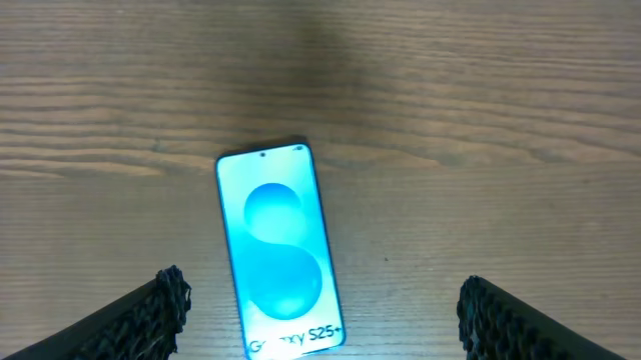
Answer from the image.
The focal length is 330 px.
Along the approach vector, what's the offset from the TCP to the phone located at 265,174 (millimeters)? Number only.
153
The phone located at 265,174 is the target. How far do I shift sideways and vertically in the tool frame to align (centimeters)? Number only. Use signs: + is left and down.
[4, 3]
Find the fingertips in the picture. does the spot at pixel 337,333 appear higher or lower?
lower
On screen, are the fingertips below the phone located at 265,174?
yes
